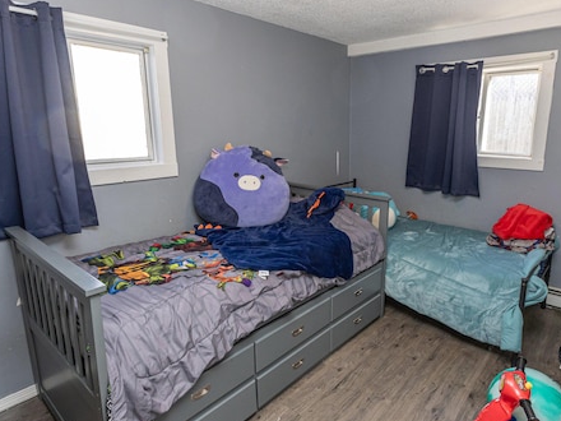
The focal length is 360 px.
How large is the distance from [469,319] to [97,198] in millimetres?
2276

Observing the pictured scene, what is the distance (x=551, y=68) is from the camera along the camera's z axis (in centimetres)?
236

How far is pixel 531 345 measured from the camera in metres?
2.13

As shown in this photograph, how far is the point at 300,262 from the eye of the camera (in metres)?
1.84

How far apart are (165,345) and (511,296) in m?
1.84

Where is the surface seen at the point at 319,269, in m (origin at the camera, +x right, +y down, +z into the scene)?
(0.22, 0.32, 1.92)

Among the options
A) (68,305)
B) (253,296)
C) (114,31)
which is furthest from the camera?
(114,31)

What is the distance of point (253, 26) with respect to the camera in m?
2.64

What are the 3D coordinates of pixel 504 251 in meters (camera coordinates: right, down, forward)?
(1.58, 0.29, 2.34)

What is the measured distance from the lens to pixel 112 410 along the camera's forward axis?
3.98 feet

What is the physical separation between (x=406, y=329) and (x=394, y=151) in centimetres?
173

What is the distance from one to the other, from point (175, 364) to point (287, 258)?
2.35 ft

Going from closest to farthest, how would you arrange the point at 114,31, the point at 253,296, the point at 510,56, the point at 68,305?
1. the point at 68,305
2. the point at 253,296
3. the point at 114,31
4. the point at 510,56

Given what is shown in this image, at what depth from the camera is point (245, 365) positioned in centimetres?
167

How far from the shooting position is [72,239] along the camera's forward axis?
6.72 feet

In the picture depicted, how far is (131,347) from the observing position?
4.22 ft

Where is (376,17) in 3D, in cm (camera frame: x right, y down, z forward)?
(72, -142, 253)

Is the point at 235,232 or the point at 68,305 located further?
the point at 235,232

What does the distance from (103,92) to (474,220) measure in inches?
115

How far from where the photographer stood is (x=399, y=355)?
215cm

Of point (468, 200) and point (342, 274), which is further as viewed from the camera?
point (468, 200)

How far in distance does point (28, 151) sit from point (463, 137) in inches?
112

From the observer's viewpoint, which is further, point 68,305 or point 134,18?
point 134,18
